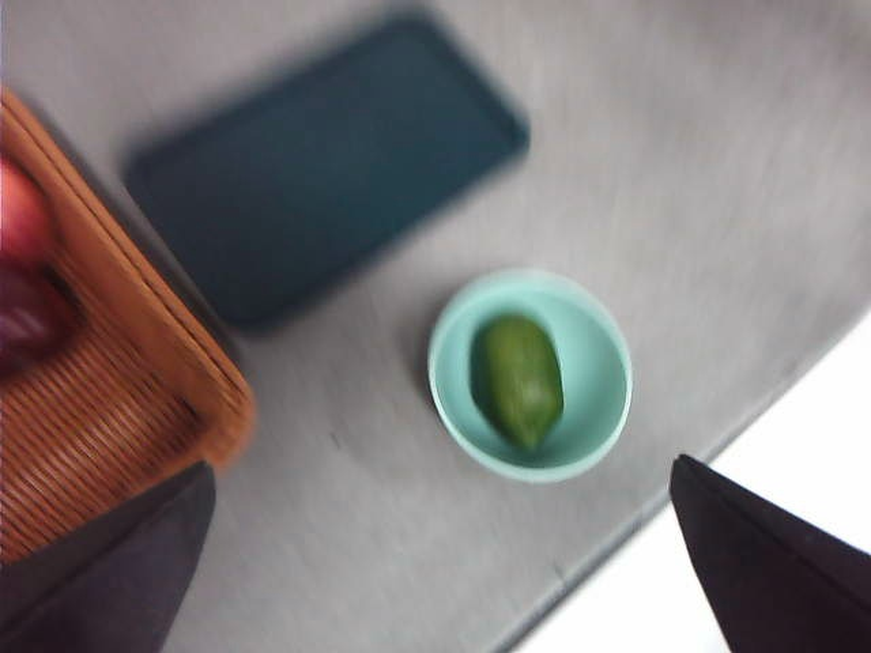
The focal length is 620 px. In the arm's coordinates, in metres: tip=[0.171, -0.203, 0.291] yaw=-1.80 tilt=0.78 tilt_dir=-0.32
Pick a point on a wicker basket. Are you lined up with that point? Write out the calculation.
Wicker basket: at (143, 397)
Spot straight below the gripper: (411, 561)
Offset right in the picture ≈ -0.166 m
Offset up in the picture ≈ 0.095 m
Picture right, in the arm's axes = (cos(yaw), sin(yaw)) = (cos(-1.80), sin(-1.80)) = (-0.227, -0.974)
Picture up, in the arm's axes = (-sin(yaw), cos(yaw)) = (0.974, -0.227)
Move = offset right * picture right + offset up * picture up = -0.166 * (-0.227, -0.974) + 0.095 * (0.974, -0.227) = (0.130, 0.140) m
Goal = tip + move = (0.171, -0.203) + (0.130, 0.140) = (0.301, -0.063) m
Distance to move = sqrt(0.130^2 + 0.140^2) = 0.191 m
Lined up (within 0.02 m)? 0.191 >= 0.02, so no
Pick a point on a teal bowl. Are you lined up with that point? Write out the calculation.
Teal bowl: at (591, 347)
Spot straight below the gripper: (411, 561)
Offset right in the picture ≈ 0.113 m
Offset up in the picture ≈ 0.125 m
Picture right, in the arm's axes = (cos(yaw), sin(yaw)) = (cos(-1.80), sin(-1.80)) = (-0.227, -0.974)
Picture up, in the arm's axes = (-sin(yaw), cos(yaw)) = (0.974, -0.227)
Move = offset right * picture right + offset up * picture up = 0.113 * (-0.227, -0.974) + 0.125 * (0.974, -0.227) = (0.096, -0.138) m
Goal = tip + move = (0.171, -0.203) + (0.096, -0.138) = (0.267, -0.341) m
Distance to move = sqrt(0.096^2 + (-0.138)^2) = 0.168 m
Lined up (within 0.02 m)? 0.168 >= 0.02, so no
